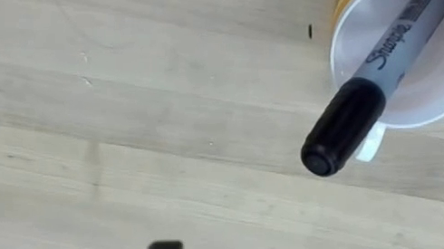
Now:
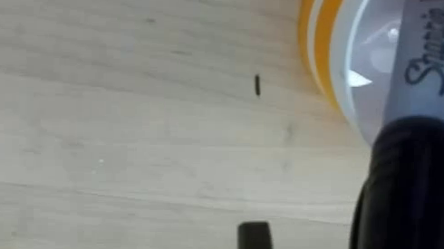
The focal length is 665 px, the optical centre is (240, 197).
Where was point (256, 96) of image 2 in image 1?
[309, 38]
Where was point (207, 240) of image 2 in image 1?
[275, 131]
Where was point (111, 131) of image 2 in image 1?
[218, 59]
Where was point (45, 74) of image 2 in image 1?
[180, 23]
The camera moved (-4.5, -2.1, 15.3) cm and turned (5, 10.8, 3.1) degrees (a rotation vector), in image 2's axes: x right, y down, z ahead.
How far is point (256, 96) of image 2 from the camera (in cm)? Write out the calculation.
Same point in image 1: (309, 38)
Lens distortion: small
Without the rotation = (309, 38) rotated by (-5, -10.8, -3.1) degrees = (176, 98)
Shift in x = 176 − 256 = -80 px
Pixels from centre = 176 − 240 = -64 px
Depth = (focal length × move right − pixels from centre × move ahead) ÷ shift = (665 × (-4.5) − (-64) × 15.3) ÷ (-80) = (-2992.5 − (-979.2)) ÷ (-80) = -2013.3 ÷ (-80) = 25.2 cm
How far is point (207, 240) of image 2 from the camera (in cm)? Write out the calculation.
Same point in image 1: (275, 131)
Lens distortion: small
Without the rotation = (275, 131) rotated by (-5, -10.8, -3.1) degrees = (147, 191)
Shift in x = 147 − 207 = -60 px
Pixels from centre = 147 − 240 = -93 px
Depth = (focal length × move right − pixels from centre × move ahead) ÷ shift = (665 × (-4.5) − (-93) × 15.3) ÷ (-60) = (-2992.5 − (-1422.9)) ÷ (-60) = -1569.6 ÷ (-60) = 26.2 cm
